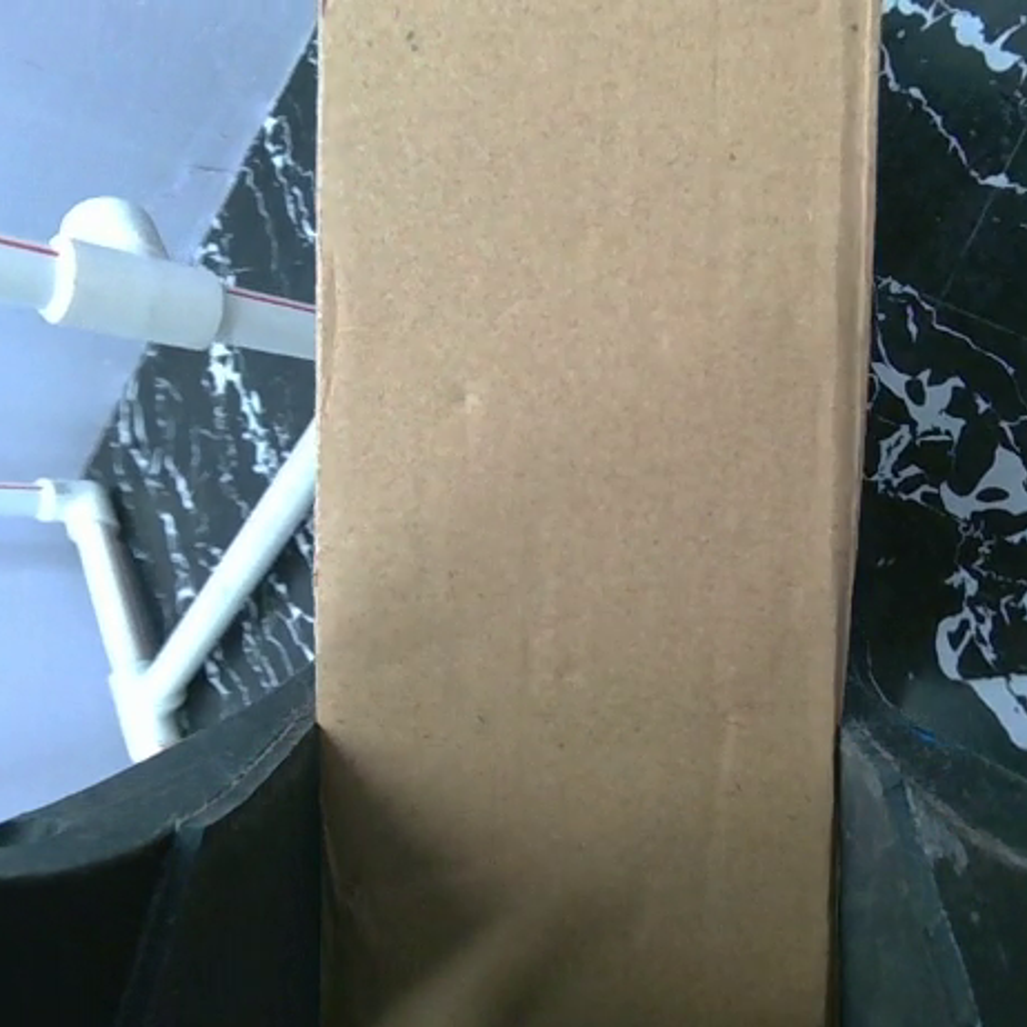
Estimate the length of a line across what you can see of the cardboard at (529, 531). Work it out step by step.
Real size ~ 5.6 cm
Edge pixels: (319, 530), (854, 533)
Size in pixels = sqrt((854 - 319)**2 + (533 - 530)**2) = 535 px
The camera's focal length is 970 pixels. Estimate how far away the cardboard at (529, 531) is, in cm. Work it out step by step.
Depth = focal length * real size / size in pixels = 970 * 5.6 / 535 = 10.2 cm
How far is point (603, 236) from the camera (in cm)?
9.9
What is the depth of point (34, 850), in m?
0.068
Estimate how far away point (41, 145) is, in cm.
56.0
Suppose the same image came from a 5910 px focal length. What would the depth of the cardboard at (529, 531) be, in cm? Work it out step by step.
Depth = focal length * real size / size in pixels = 5910 * 5.6 / 535 = 61.9 cm
